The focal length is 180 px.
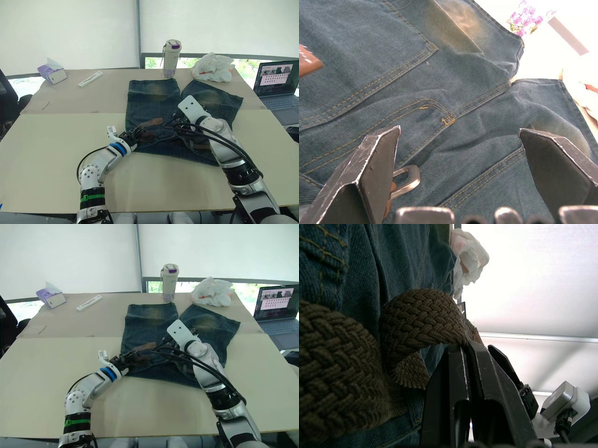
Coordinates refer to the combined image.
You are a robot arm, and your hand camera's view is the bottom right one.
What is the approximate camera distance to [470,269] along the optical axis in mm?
622

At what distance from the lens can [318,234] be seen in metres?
0.068

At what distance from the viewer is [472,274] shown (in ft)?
2.205

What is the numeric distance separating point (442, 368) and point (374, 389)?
0.027 metres

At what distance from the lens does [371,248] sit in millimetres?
110

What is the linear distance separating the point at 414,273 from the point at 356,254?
11.3 cm

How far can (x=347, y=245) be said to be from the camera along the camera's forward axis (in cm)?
8.5

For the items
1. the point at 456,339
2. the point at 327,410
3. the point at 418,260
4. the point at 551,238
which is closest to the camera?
the point at 327,410

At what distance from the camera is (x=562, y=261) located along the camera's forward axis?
0.892 metres

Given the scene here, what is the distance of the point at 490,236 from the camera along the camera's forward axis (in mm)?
803

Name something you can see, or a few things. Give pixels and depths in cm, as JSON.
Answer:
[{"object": "braided belt", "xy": [420, 317], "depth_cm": 8.0}]

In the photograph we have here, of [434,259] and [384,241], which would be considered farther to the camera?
[434,259]

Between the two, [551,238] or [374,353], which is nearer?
[374,353]

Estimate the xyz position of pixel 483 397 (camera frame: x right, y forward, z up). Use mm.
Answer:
(12, 60, -20)

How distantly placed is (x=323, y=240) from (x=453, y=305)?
6.0cm

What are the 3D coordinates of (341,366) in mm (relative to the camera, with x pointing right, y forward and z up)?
(-36, 62, -11)

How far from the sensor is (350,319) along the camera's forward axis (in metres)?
0.071

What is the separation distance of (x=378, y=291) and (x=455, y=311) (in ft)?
0.202
